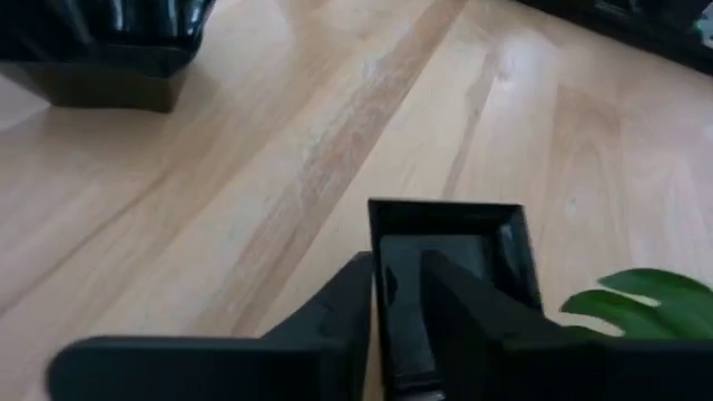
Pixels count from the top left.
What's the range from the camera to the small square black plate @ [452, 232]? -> about 12 centimeters
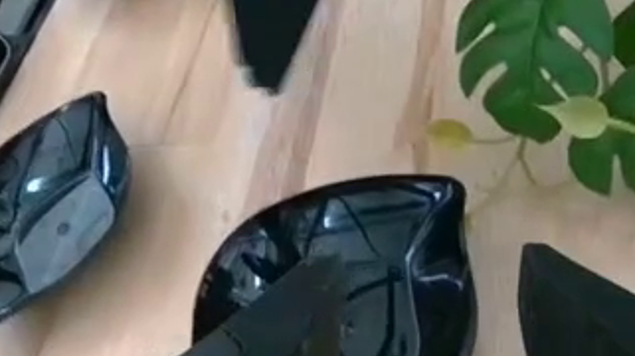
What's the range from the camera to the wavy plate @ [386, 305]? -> about 18 centimeters
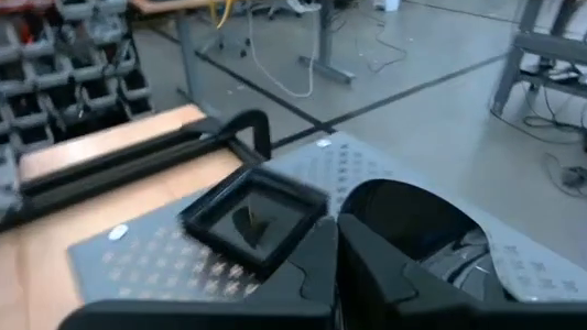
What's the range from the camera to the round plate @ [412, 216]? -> about 24 centimeters
